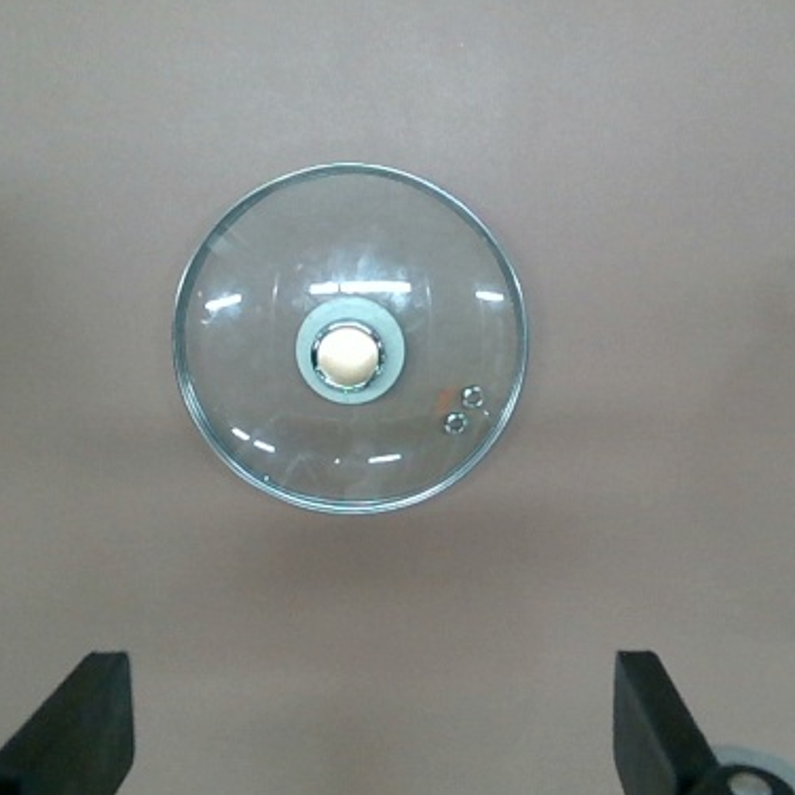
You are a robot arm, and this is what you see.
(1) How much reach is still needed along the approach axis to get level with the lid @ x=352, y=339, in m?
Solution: 0.356
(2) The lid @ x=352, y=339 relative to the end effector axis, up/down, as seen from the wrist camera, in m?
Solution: up by 0.044
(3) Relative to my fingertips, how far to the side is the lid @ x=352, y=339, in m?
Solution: left by 0.038
